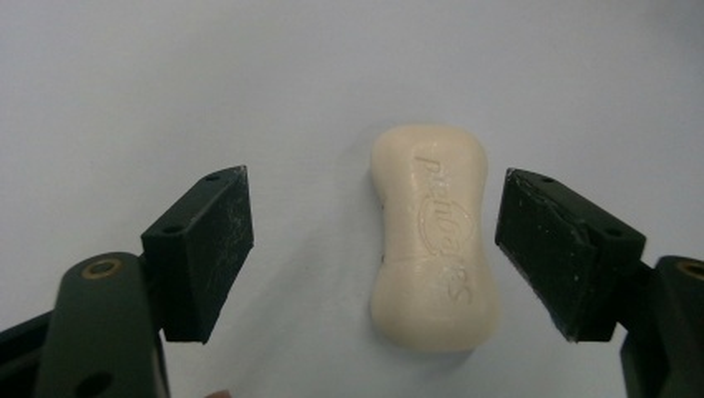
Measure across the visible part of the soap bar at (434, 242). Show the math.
Real size ≈ 8.9 cm
Opposite edges: (434, 125), (434, 350)
Size in the image = 350 - 125 = 225 px
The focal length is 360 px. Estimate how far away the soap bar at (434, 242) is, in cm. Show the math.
Depth = focal length · real size / size in the image = 360 · 8.9 / 225 = 14.2 cm
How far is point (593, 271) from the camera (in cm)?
7.1
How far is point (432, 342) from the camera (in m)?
0.13
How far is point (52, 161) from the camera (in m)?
0.16
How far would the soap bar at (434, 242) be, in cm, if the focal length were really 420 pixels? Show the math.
Depth = focal length · real size / size in the image = 420 · 8.9 / 225 = 16.6 cm
